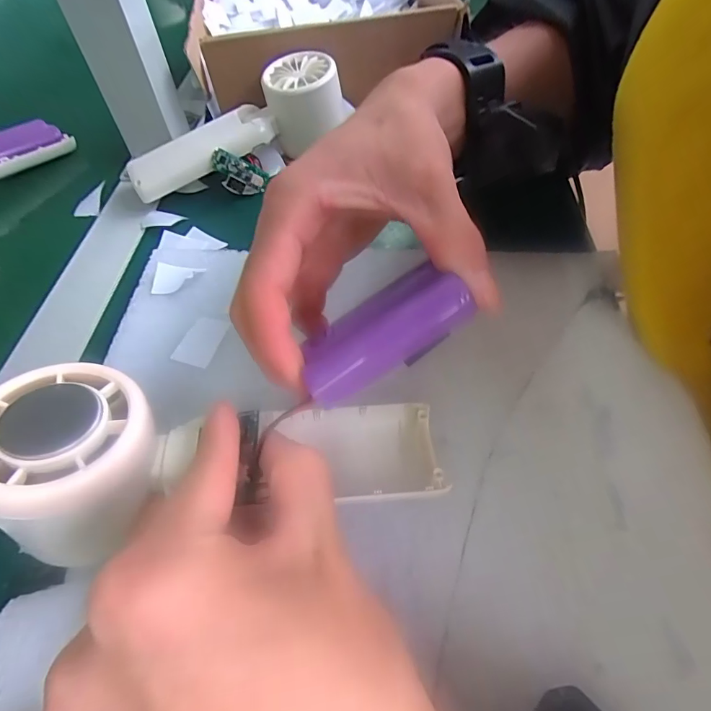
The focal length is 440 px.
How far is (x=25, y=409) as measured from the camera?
148mm

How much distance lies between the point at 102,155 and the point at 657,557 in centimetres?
77.9

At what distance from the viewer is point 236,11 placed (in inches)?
17.11

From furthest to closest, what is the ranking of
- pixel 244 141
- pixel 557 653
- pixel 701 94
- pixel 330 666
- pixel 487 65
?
1. pixel 244 141
2. pixel 487 65
3. pixel 701 94
4. pixel 557 653
5. pixel 330 666

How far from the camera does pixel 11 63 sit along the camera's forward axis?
528 millimetres

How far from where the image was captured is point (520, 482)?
0.185 meters

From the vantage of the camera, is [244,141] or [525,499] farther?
[244,141]

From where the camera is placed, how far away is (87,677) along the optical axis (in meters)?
0.093

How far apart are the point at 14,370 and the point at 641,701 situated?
30.9 centimetres

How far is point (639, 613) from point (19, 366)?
0.307 m

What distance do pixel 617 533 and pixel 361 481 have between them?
102mm

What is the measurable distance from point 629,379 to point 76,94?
0.686 meters

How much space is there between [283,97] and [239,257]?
12.5 cm

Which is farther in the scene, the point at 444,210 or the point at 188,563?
the point at 444,210

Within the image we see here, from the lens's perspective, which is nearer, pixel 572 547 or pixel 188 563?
pixel 188 563

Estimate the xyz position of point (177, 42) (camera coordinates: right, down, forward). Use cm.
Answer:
(-31.0, -54.4, 76.5)

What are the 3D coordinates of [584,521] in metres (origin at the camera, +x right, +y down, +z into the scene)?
(0.091, 0.066, 0.174)

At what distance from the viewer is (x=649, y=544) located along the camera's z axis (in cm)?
16.7

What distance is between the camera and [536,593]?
0.161 metres

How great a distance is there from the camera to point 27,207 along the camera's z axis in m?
0.375

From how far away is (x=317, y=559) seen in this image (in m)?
0.121

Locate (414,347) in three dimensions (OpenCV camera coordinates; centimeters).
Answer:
(2.1, -0.3, 15.8)

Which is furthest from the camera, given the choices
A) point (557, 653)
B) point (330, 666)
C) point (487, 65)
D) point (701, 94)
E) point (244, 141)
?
point (244, 141)
